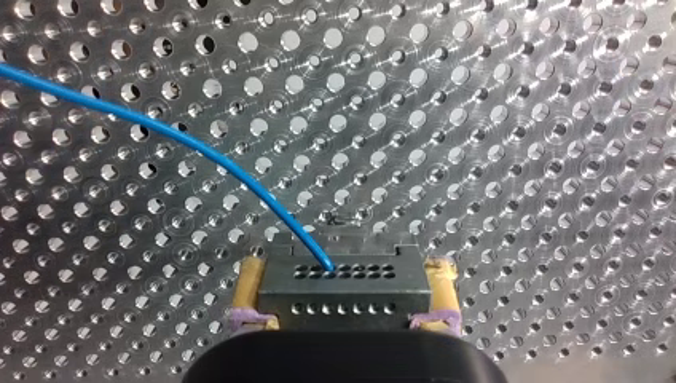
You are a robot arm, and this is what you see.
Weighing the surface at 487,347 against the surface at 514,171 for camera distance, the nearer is the surface at 514,171.
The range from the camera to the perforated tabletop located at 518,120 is 240 mm.
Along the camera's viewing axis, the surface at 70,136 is 242 mm out.
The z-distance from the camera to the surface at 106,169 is 252 mm.
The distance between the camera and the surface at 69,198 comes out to 255 mm.
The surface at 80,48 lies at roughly 227 mm from the camera.
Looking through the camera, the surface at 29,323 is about 287 mm away.
